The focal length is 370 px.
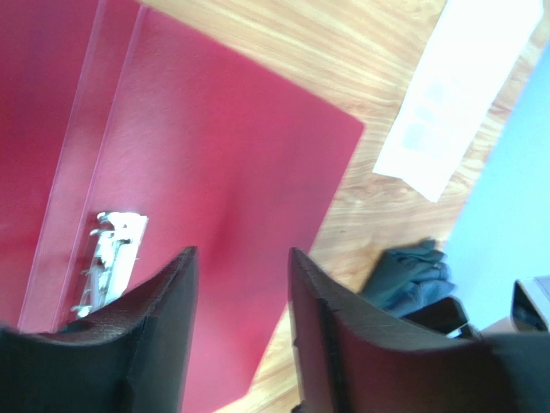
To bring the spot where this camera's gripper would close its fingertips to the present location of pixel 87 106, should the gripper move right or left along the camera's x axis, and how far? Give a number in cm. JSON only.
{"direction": "left", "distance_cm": 7.4}

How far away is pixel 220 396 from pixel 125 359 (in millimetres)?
369

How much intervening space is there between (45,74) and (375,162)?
1.039 ft

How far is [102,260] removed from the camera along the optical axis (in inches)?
8.12

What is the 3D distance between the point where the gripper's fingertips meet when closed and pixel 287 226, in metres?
0.183

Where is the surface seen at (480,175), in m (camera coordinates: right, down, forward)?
(0.378, -0.056, 0.716)

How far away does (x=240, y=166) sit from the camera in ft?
0.841

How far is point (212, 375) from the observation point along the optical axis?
13.71 inches

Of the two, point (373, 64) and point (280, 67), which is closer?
point (280, 67)

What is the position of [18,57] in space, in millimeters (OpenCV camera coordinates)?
(-102, -59, 139)

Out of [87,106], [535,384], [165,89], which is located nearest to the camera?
[535,384]

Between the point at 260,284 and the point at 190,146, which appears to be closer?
the point at 190,146

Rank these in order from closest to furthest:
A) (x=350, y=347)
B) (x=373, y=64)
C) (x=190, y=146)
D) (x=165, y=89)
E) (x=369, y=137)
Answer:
(x=350, y=347), (x=165, y=89), (x=190, y=146), (x=373, y=64), (x=369, y=137)

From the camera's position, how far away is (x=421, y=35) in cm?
35.1

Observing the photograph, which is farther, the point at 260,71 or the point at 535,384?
the point at 260,71

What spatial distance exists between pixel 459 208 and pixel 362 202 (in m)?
0.375

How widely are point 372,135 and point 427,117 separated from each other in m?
0.112

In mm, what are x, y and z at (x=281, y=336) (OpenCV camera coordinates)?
(6, 146, 417)

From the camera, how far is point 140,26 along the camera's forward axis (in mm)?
169

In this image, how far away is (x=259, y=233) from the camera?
305 mm

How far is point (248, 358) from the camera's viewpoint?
0.384 metres

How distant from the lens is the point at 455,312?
279 millimetres

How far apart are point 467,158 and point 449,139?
116 millimetres

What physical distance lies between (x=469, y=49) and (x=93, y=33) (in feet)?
1.383

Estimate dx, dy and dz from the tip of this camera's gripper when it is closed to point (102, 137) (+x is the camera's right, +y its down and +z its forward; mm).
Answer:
(-72, -54, 29)

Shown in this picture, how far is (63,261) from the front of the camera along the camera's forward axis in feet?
0.624

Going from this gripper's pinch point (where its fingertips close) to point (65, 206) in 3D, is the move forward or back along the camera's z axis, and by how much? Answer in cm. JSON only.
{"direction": "forward", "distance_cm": 3.0}
